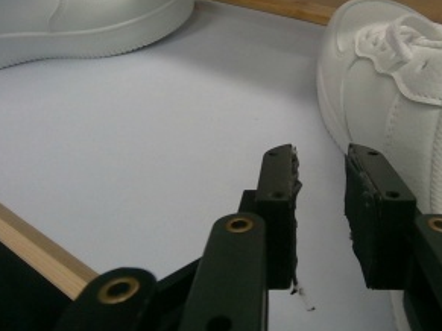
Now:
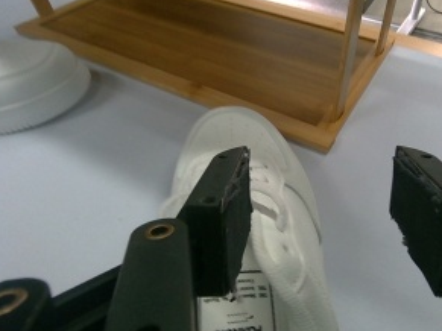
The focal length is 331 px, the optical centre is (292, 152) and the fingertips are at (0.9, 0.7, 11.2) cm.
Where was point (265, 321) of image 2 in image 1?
out of view
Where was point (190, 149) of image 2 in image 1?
[340, 30]
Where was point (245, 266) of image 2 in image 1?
out of view
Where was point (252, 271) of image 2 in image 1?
out of view
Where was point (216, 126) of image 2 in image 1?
[359, 11]
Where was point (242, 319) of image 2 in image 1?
out of view
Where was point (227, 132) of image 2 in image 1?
[377, 14]
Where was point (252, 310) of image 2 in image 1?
out of view
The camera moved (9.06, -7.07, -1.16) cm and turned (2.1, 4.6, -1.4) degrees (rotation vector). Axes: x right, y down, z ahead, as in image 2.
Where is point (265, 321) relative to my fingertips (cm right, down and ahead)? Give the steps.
Same point in image 1: out of view, so can't triangulate
Depth by eye ~ 15.2 cm
Right of the camera = (x - centre x) * depth / focal length = (265 - 292) * 15.2 / 331 = -1.2 cm
Down from the camera = (y - centre y) * depth / focal length = (321 - 152) * 15.2 / 331 = 7.8 cm
From the fingertips = (right, down, depth) - fingertips = (-1.2, 7.8, 15.2) - (0.9, 0.7, 11.2) = (-2.1, 7.1, 4.0) cm
Is that point where the fingertips would close? no
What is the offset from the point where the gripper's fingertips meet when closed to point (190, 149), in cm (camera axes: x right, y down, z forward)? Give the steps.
Same point in image 1: (340, 30)
Lens distortion: small
Corrected for the turn = (340, 30) rotated by (-2.1, -4.6, 1.4) degrees = (315, 45)
Parallax in x = 315 - 190 = 125 px
Pixels from centre = 315 - 292 = 23 px
Depth = (focal length * move right - pixels from centre * move ahead) / parallax = (331 * 9.06 - 23 * (-1.16)) / 125 = (2998.86 - (-26.68)) / 125 = 3025.54 / 125 = 24.2 cm
Right of the camera = (x - centre x) * depth / focal length = (190 - 292) * 24.2 / 331 = -7.5 cm
Down from the camera = (y - centre y) * depth / focal length = (149 - 152) * 24.2 / 331 = -0.2 cm
From the fingertips = (right, down, depth) - fingertips = (-7.5, -0.2, 24.2) - (0.9, 0.7, 11.2) = (-8.4, -0.9, 13.0) cm
Is that point where the fingertips would close? no
